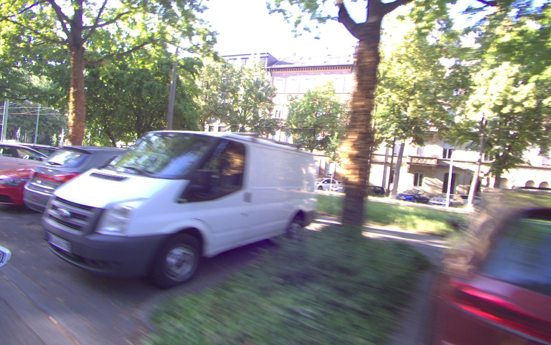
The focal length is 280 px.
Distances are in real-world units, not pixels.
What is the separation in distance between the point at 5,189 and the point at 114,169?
420 cm

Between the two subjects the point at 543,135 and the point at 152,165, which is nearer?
the point at 152,165

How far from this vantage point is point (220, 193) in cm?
389

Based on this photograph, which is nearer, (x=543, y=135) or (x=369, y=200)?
(x=369, y=200)

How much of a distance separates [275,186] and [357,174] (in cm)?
142

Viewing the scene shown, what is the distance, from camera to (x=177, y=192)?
130 inches

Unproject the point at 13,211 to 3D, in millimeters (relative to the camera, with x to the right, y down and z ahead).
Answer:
(-5869, 677, 6309)

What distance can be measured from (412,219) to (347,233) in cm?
589

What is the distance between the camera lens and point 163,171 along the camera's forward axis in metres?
3.42

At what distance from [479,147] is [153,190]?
29.4 meters

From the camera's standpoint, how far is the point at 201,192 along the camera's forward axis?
135 inches

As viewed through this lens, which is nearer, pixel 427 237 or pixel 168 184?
pixel 168 184

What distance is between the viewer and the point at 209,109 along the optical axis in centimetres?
2887

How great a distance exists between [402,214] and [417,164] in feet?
93.6

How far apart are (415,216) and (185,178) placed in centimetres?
857

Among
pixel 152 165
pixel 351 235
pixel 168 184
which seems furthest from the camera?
pixel 351 235

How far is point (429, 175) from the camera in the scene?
118ft

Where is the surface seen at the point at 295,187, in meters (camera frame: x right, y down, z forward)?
(0.36, 0.13, 5.62)

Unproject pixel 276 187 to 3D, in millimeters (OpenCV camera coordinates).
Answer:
(1, 124, 5019)

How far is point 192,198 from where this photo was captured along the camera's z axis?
341 centimetres

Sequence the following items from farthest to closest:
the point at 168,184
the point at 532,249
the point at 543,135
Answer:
the point at 543,135, the point at 168,184, the point at 532,249

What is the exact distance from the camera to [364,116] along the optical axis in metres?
4.50

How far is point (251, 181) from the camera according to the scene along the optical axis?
442 cm
